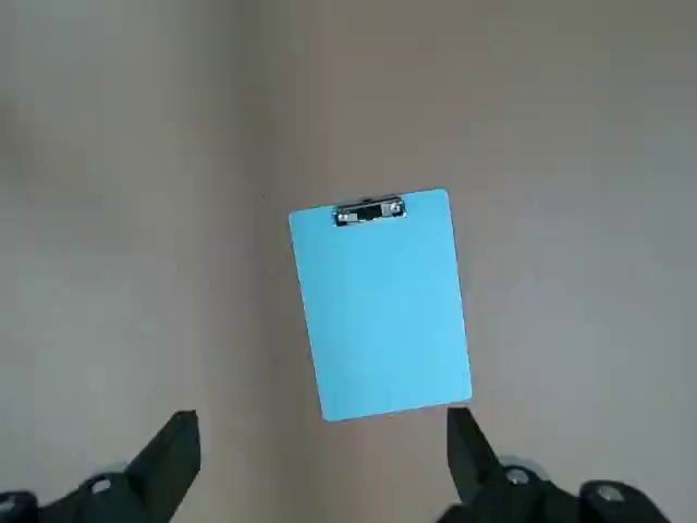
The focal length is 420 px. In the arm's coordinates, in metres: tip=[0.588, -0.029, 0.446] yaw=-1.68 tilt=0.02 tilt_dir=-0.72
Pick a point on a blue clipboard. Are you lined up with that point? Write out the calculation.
Blue clipboard: pixel (376, 258)
Going straight down, the gripper lands at: (340, 272)
Offset right in the picture ≈ 0.050 m
Offset up in the picture ≈ 0.020 m
Picture right, in the arm's axes = (cos(yaw), sin(yaw)) = (cos(-1.68), sin(-1.68)) = (-0.109, -0.994)
Picture up, in the arm's axes = (-sin(yaw), cos(yaw)) = (0.994, -0.109)
Move = offset right · picture right + offset up · picture up = 0.050 · (-0.109, -0.994) + 0.020 · (0.994, -0.109) = (0.014, -0.052) m
Target = tip + move = (0.588, -0.029) + (0.014, -0.052) = (0.602, -0.081) m
Length of the move = √(0.014² + (-0.052)²) = 0.054 m
Lined up (within 0.02 m)? 0.054 ≥ 0.02, so no
